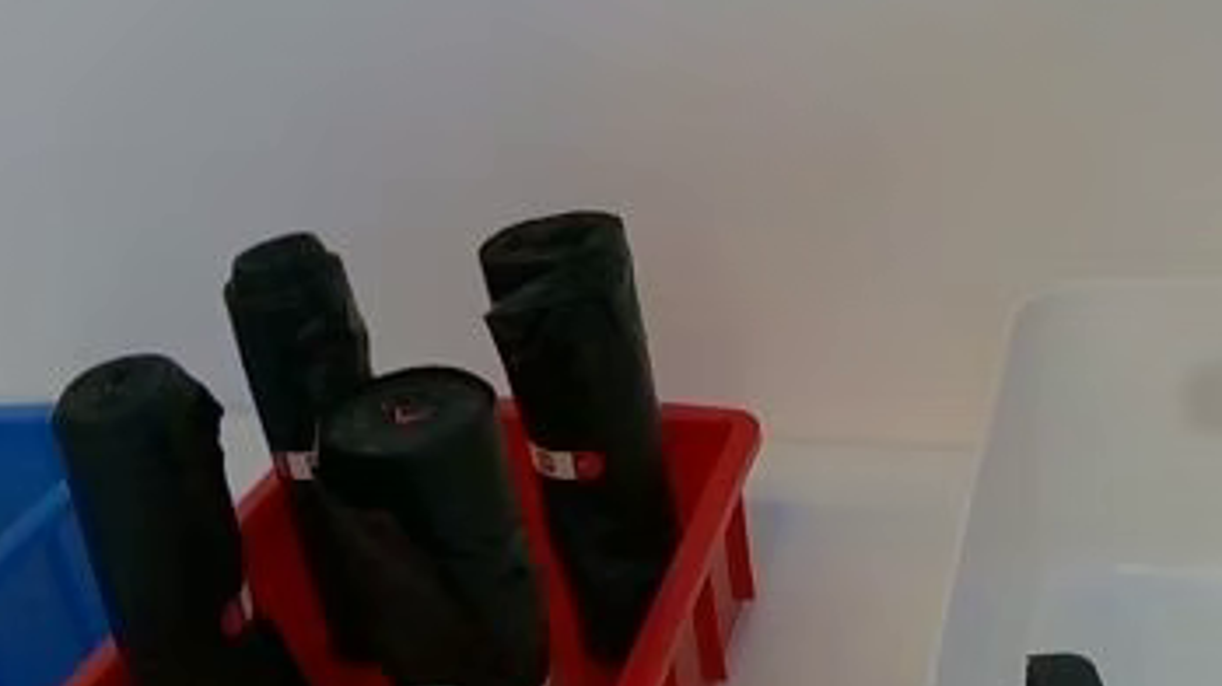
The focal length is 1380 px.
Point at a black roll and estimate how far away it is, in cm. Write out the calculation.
Pixel: (558, 274)
Edges: (533, 447), (660, 423)
Span in pixels = sqrt((660 - 533)**2 + (447 - 423)**2) = 129 px
Physical span ~ 4.3 cm
Distance from the camera = focal length * physical span / span in pixels = 1380 * 4.3 / 129 = 46.0 cm
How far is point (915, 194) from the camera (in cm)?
56.1
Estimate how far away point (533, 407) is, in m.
0.444
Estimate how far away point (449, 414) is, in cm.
34.0
